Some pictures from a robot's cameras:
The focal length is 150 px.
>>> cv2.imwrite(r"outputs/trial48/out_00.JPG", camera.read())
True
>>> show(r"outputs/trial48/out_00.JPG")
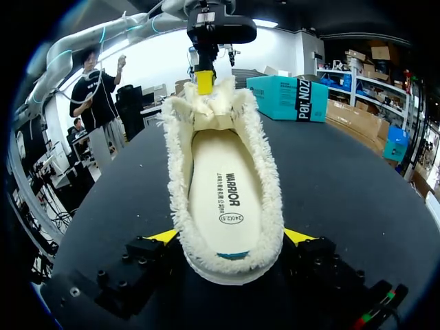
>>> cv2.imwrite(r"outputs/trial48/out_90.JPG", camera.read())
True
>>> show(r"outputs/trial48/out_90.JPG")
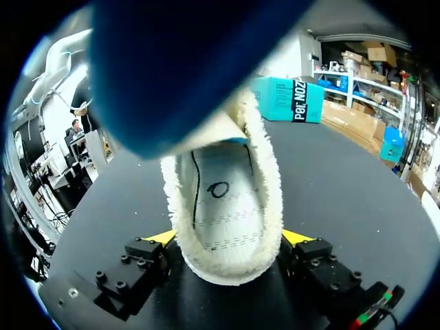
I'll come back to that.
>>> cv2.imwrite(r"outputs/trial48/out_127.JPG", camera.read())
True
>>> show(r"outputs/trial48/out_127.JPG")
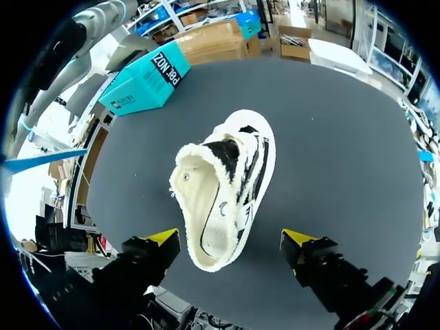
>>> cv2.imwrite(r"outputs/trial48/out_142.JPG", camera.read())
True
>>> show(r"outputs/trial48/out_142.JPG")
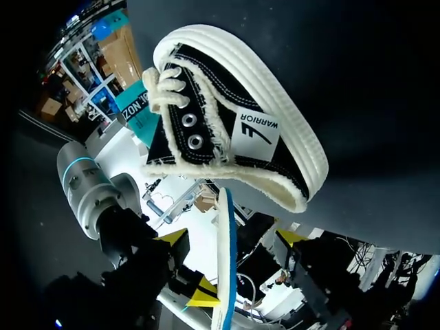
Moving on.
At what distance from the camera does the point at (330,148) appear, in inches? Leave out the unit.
4.2
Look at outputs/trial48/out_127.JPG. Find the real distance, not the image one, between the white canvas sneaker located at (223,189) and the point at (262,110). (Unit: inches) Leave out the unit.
8.8
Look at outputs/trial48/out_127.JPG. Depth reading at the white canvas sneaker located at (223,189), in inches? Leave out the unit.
5.1
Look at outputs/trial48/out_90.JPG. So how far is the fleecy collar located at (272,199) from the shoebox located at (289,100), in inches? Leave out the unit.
16.7
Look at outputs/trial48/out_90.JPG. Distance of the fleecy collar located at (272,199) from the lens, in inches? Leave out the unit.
3.2
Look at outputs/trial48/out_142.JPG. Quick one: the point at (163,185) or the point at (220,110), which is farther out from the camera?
point at (163,185)
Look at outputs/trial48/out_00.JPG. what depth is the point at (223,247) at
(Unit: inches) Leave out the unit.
2.9
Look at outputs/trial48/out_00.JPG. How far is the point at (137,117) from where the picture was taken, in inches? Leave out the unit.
59.8
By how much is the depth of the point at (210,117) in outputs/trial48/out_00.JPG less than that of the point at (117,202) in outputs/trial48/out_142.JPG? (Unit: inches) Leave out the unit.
0.9
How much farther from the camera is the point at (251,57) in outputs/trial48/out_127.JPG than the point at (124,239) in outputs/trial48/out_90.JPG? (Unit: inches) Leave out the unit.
10.1
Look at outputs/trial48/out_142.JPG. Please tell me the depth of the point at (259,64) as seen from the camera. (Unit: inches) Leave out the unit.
3.6
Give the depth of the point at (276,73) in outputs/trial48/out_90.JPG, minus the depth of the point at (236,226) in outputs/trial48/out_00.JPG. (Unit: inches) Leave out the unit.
91.8
